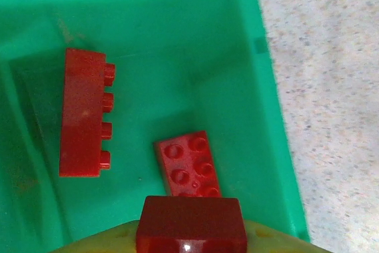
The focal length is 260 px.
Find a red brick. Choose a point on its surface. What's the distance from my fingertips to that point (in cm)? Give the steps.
Where the fingertips would meet: at (190, 235), depth ≈ 9.3 cm
Red brick: at (191, 231), depth ≈ 7.4 cm
Ahead = object depth − fingertip depth = 7.4 − 9.3 = -1.9 cm
Right of the fingertips ≈ 0.0 cm
Down from the fingertips ≈ -0.8 cm
Distance = √(ahead² + right² + down²) = √((-1.9)² + 0.0² + (-0.8)²) = 2.1 cm
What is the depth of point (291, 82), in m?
0.212
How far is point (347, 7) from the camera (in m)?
0.229
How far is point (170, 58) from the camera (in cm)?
17.4
